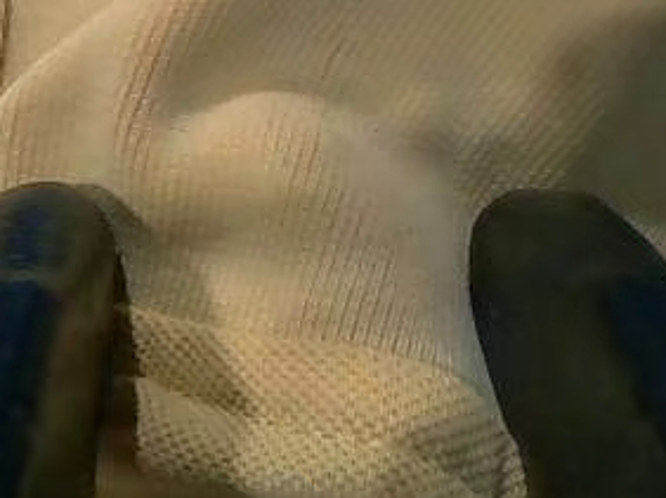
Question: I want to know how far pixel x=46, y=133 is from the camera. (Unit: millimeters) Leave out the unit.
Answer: 101

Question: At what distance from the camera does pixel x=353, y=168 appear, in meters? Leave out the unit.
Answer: 0.102

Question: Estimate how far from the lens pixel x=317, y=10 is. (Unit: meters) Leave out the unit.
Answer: 0.108

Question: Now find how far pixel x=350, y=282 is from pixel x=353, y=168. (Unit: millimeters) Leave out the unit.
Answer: 14

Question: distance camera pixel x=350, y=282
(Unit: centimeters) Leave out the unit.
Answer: 9.6

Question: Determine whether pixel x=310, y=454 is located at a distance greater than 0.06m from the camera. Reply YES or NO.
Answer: YES

